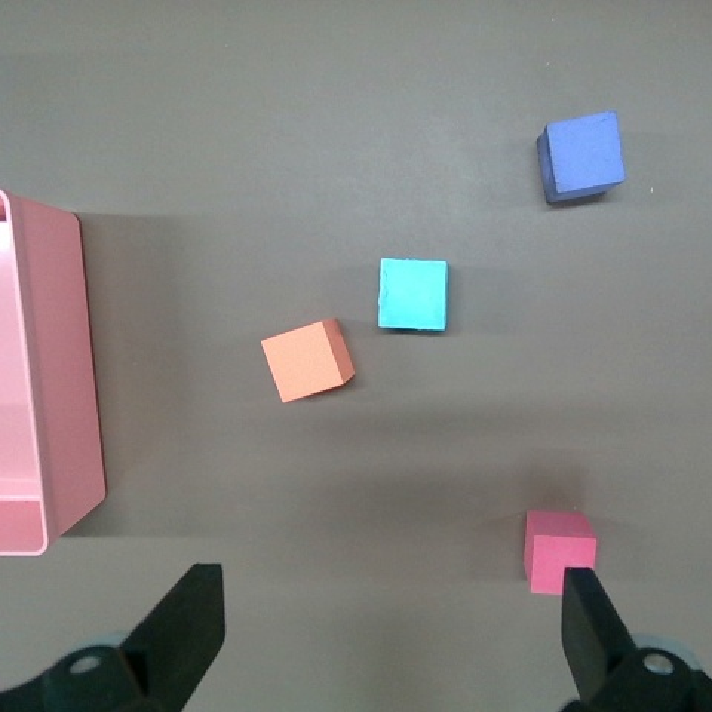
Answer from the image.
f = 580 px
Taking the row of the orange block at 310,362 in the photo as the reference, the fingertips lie below it.
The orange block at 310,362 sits 14.6 in from the gripper's fingertips.
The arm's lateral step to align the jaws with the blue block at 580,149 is 5.3 in to the right.
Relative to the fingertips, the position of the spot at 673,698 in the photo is lower.
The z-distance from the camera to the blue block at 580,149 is 18.9 in.
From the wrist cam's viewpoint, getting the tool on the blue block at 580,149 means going up.
